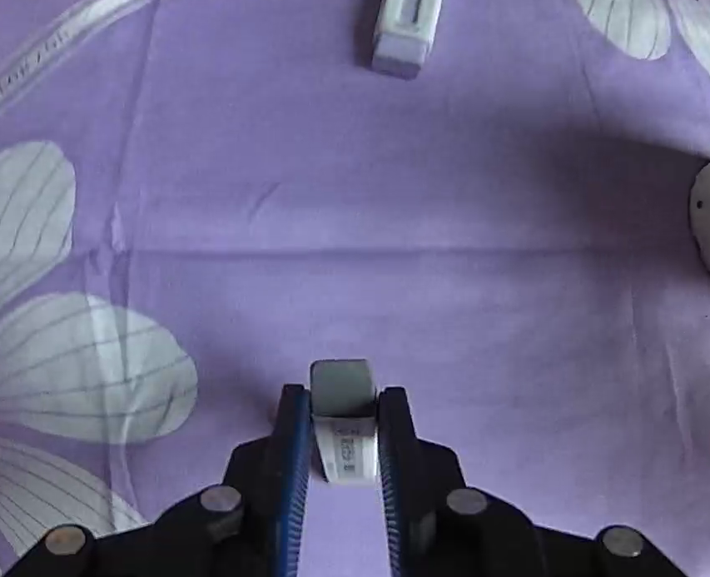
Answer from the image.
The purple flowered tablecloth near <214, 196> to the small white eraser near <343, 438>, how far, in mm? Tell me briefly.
Roughly 95 millimetres in a straight line.
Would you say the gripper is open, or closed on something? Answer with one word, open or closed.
Closed
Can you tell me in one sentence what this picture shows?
A black gripper holds a small white eraser-like block above a purple cloth with a pale floral pattern, with a similar block lying near the top and part of a white object at the right edge.
